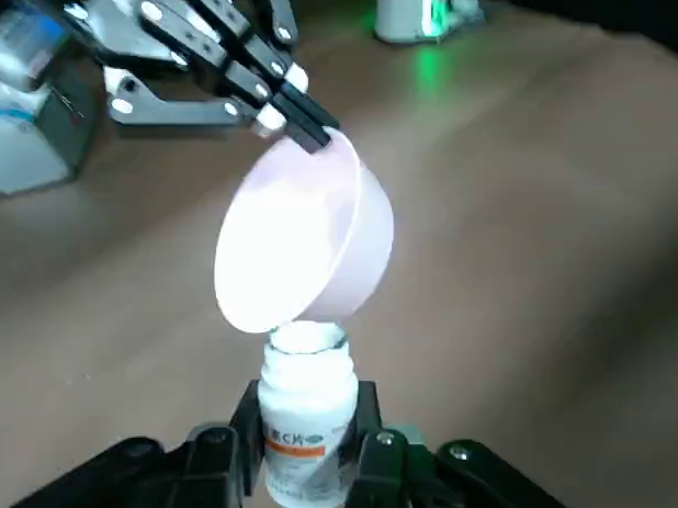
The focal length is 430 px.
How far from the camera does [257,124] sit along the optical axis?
22.2cm

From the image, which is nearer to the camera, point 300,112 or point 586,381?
point 300,112

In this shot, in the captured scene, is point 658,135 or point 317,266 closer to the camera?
point 317,266

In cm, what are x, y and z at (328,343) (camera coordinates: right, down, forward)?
(-0.3, 2.7, 12.9)

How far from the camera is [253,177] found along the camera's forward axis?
275 millimetres

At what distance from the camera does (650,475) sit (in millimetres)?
346

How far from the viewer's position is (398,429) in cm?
11.6

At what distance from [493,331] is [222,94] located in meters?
0.362

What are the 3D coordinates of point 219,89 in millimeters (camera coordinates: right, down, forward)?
(-60, -83, 216)

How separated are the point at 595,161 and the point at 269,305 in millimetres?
534

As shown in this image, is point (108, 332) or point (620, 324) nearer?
point (620, 324)

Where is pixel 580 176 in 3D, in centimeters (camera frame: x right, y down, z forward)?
(32.1, -10.3, 56.5)

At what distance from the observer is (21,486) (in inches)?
17.17

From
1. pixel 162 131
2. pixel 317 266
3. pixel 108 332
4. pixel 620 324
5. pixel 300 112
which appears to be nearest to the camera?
pixel 162 131

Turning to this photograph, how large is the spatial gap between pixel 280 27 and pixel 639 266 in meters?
0.457

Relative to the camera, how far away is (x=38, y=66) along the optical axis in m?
0.216

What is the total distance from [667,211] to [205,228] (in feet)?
1.982

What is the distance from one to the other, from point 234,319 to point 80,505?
150 mm

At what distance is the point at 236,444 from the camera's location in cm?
10.6

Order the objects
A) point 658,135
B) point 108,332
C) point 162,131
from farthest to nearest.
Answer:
point 658,135
point 108,332
point 162,131

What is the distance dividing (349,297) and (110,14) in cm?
16.6

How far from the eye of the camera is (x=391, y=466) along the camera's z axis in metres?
0.095

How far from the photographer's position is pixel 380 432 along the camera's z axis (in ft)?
0.359
